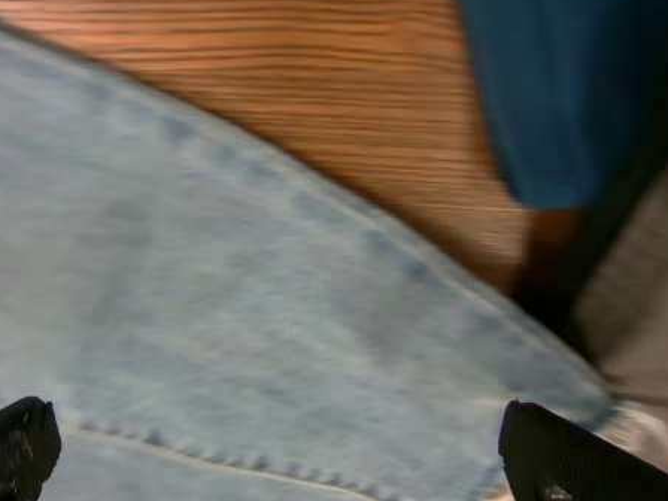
Distance from camera to the spot at pixel (102, 108): does it exceed 0.22 metres?
=> no
Find the depth of the spot at pixel (485, 416). In metres, please.
=> 0.206 metres
Quick one: depth of the spot at pixel (212, 443)? In metres, please.
=> 0.206 metres
Depth order question: does the spot at pixel (291, 260) come after the spot at pixel (464, 404) going away from the camera?
=> no
what is distance of the spot at pixel (424, 443) to the camera
In metres, please.
=> 0.211 metres
